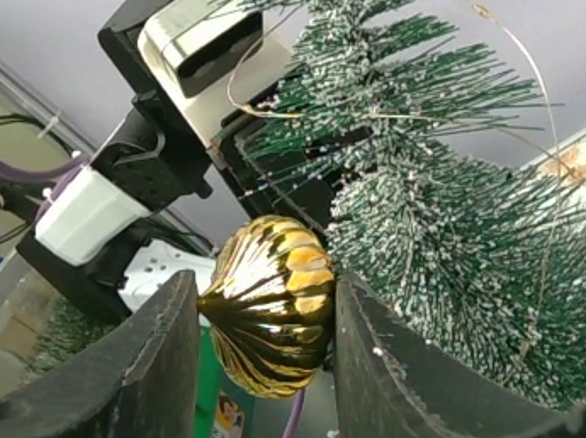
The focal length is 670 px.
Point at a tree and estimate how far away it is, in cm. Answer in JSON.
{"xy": [467, 247], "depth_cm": 18.6}
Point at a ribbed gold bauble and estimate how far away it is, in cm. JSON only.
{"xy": [272, 301], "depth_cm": 13.4}
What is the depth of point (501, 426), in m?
0.07
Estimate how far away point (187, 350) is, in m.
0.12
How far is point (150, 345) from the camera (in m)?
0.10
